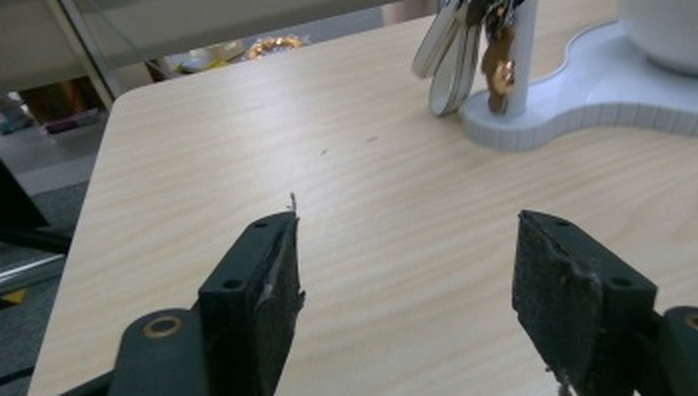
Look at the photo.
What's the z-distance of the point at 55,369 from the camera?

approx. 187 mm

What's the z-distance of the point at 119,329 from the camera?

approx. 199 mm

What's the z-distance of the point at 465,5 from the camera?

approx. 243 mm

